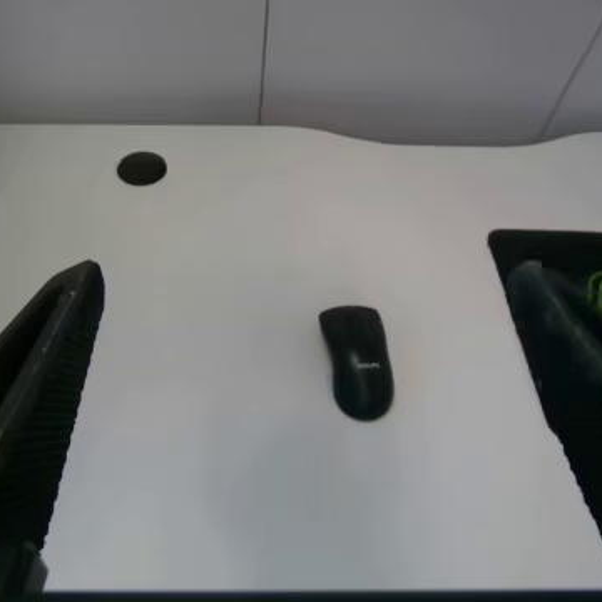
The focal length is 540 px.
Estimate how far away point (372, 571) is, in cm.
40.5
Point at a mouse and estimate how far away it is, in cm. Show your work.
Location: (353, 331)
Edges: (348, 306), (369, 420)
Apparent size = √((369 - 348)² + (420 - 306)²) = 116 px
Real size ≈ 10.5 cm
Depth = focal length · real size / apparent size = 540 · 10.5 / 116 = 48.9 cm
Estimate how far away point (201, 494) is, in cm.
42.9
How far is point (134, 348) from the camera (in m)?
0.50
